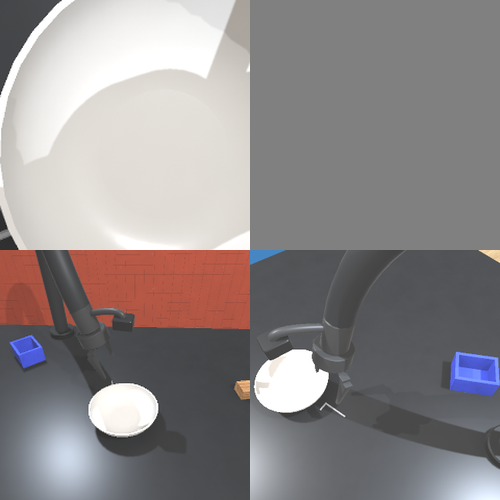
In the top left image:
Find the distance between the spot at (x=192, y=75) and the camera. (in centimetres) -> Around 21.8 cm.
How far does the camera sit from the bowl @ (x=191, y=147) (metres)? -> 0.215 m from the camera.
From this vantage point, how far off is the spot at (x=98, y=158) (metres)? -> About 0.205 m from the camera.
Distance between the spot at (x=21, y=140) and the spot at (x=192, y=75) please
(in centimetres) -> It's about 9.1 cm.
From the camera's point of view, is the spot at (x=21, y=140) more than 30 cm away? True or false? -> False.
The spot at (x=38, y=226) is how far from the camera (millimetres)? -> 177 mm.
